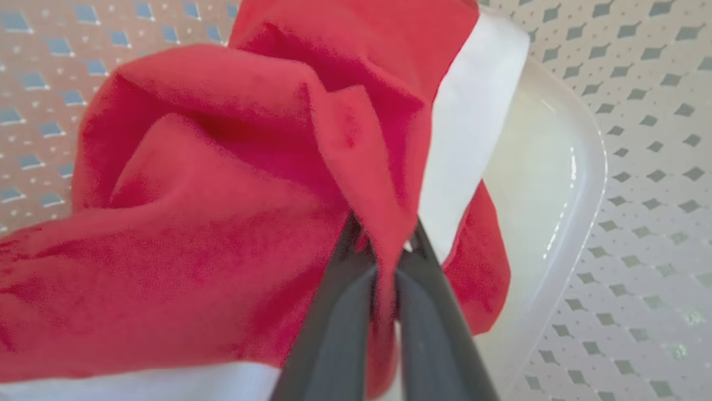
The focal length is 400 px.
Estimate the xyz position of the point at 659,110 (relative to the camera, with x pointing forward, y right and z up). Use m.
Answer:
(0.146, 0.118, 0.035)

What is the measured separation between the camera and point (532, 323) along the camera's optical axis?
18.3 centimetres

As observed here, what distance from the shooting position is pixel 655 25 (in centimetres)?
13.1

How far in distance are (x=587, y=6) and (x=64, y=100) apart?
0.182 m

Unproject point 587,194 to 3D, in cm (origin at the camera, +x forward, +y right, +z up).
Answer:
(18.0, 10.8, 0.3)

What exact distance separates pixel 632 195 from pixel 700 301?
0.166 feet

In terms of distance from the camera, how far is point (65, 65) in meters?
0.113

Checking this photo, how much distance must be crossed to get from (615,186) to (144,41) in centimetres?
19.3

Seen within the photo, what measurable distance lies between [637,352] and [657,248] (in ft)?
0.127

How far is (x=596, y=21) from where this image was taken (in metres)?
0.144

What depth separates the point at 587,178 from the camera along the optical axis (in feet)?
0.595

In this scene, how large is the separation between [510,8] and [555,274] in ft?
0.397

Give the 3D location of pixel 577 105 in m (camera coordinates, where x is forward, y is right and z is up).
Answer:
(0.181, 0.104, 0.045)

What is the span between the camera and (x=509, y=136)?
7.75 inches

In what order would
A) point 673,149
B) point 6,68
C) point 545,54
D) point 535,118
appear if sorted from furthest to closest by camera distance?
point 535,118, point 545,54, point 673,149, point 6,68

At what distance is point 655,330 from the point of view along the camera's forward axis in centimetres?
13.2

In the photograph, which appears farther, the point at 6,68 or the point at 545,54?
the point at 545,54

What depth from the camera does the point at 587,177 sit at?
182 millimetres

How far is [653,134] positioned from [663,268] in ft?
0.173

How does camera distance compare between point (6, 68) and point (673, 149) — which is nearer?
point (6, 68)

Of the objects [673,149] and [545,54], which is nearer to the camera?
[673,149]

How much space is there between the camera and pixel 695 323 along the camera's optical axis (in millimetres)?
121

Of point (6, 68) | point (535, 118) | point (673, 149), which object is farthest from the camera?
point (535, 118)
